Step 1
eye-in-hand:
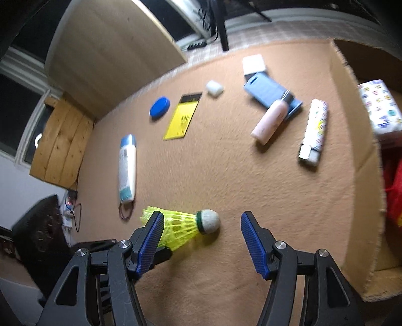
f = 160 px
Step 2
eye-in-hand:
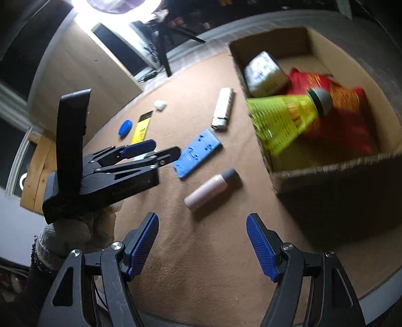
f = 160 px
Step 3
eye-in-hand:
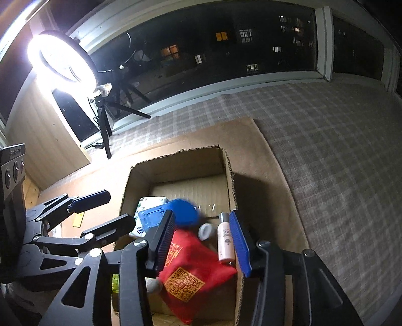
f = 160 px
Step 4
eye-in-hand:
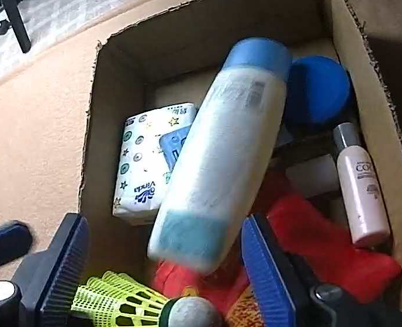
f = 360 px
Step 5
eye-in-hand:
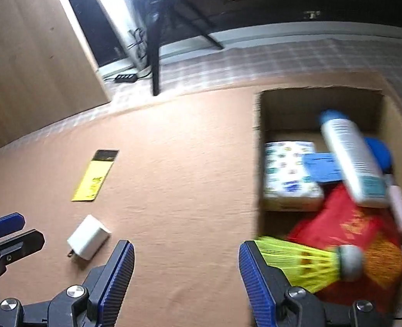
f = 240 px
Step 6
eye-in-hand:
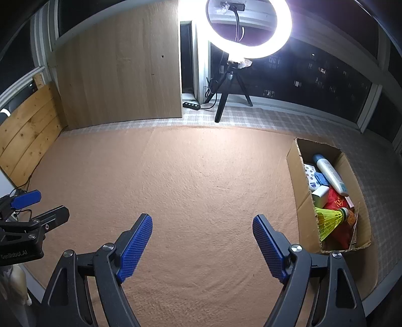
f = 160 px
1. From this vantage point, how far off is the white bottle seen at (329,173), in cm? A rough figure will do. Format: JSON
{"value_cm": 25}
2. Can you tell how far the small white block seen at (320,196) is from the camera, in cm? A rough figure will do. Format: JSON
{"value_cm": 21}
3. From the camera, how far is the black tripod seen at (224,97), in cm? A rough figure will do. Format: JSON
{"value_cm": 42}
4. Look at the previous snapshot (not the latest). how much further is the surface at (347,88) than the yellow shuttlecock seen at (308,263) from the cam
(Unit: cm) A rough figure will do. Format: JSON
{"value_cm": 9}
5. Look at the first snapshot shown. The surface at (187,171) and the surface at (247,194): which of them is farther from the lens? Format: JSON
{"value": "surface at (187,171)"}
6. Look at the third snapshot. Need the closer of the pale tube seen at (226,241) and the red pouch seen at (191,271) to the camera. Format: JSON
{"value": "red pouch"}
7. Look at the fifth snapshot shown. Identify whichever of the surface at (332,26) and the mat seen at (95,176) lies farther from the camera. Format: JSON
{"value": "surface at (332,26)"}
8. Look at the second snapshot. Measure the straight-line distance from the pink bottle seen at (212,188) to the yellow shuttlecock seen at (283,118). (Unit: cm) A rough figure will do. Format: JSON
{"value_cm": 11}
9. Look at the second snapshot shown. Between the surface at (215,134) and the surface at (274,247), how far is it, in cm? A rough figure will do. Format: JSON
{"value_cm": 18}
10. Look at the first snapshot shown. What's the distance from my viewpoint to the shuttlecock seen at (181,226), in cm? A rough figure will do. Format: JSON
{"value_cm": 15}
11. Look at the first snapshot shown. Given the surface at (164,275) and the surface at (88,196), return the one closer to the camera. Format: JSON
{"value": "surface at (164,275)"}
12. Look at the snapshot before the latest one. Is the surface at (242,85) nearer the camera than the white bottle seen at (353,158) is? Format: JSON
{"value": false}
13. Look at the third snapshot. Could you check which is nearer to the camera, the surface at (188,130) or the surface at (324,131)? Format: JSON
{"value": "surface at (324,131)"}
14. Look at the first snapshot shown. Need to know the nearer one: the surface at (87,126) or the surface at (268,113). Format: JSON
{"value": "surface at (268,113)"}
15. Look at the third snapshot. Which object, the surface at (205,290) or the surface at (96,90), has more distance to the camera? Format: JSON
{"value": "surface at (96,90)"}
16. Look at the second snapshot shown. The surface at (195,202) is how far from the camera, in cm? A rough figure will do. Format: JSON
{"value_cm": 18}
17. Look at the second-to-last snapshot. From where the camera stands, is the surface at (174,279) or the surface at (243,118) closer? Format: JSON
{"value": "surface at (174,279)"}
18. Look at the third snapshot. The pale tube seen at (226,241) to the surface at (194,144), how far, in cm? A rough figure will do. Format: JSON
{"value_cm": 22}
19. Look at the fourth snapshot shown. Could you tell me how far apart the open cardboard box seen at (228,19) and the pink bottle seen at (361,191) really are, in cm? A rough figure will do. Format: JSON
{"value_cm": 14}
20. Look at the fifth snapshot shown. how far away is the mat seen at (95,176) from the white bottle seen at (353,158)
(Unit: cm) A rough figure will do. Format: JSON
{"value_cm": 34}
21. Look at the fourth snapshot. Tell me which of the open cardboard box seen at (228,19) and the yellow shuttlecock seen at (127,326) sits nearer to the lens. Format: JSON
{"value": "yellow shuttlecock"}
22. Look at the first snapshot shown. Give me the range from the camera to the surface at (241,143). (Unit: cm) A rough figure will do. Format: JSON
{"value_cm": 18}
